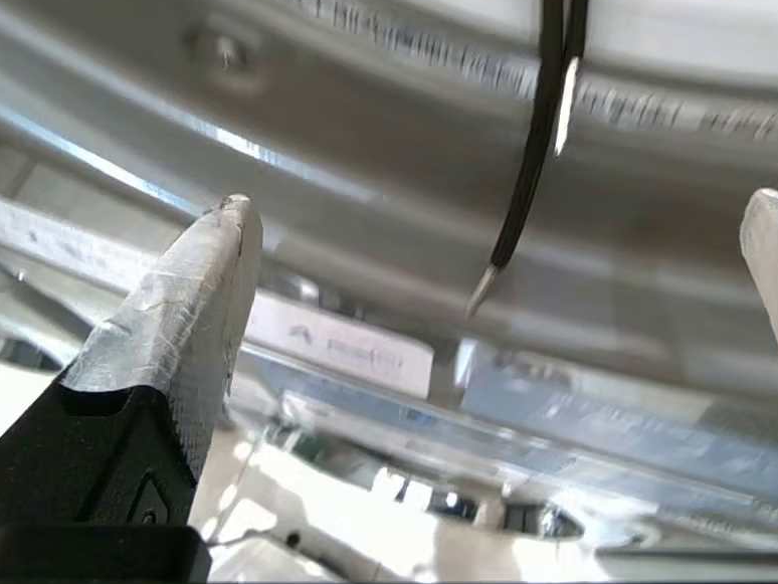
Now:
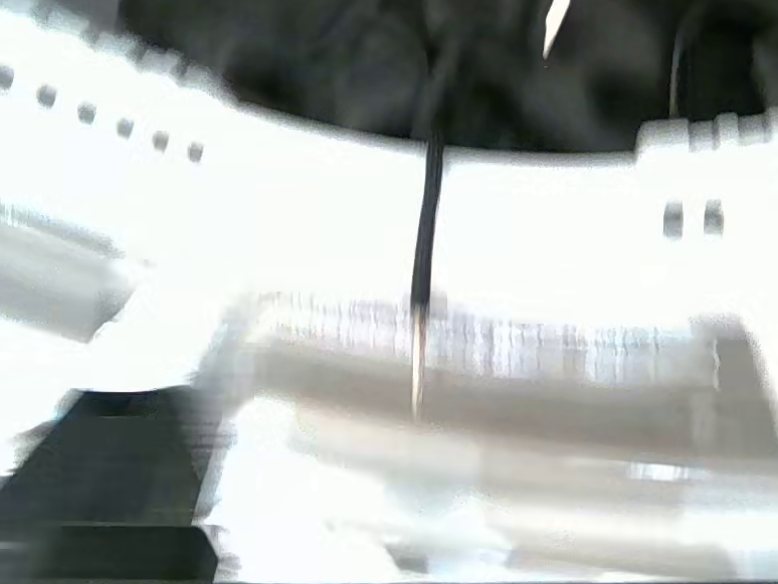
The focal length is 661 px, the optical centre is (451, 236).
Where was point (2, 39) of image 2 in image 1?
out of view
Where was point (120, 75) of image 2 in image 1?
out of view
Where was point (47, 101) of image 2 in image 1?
out of view
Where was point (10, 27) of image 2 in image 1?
out of view
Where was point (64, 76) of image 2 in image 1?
out of view
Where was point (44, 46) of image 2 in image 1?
out of view
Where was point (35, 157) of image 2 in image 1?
out of view
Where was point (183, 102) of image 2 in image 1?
out of view
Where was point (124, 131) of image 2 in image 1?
out of view
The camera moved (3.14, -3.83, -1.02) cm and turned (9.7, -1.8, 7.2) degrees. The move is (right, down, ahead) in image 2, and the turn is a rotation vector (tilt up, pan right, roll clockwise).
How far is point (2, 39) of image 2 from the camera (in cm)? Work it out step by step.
In image 1: out of view, so can't triangulate
Estimated depth ≈ 13.2 cm
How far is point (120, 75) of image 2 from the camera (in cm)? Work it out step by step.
In image 1: out of view, so can't triangulate
Estimated depth ≈ 14.0 cm
